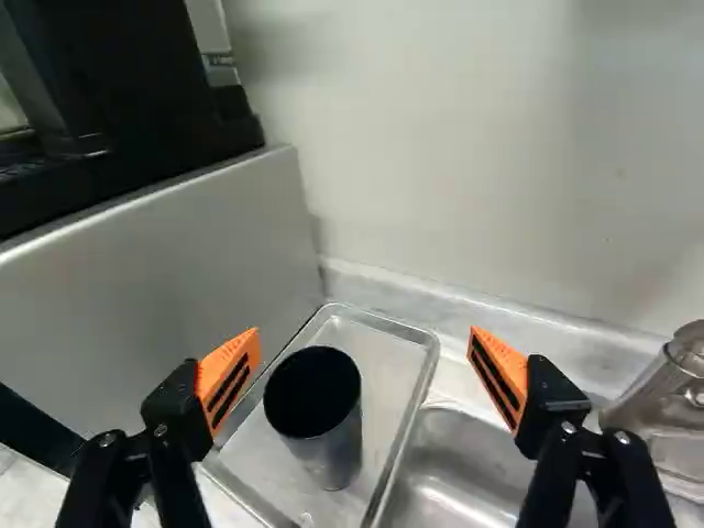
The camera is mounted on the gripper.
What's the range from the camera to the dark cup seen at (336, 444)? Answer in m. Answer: 0.227 m
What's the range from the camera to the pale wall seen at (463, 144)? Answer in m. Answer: 0.329 m
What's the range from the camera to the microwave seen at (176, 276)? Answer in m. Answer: 0.256 m
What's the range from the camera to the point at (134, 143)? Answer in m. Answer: 0.228 m
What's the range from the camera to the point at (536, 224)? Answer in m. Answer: 0.344 m
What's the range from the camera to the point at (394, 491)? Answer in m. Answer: 0.300 m
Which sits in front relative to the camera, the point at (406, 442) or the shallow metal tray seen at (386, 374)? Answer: The point at (406, 442)
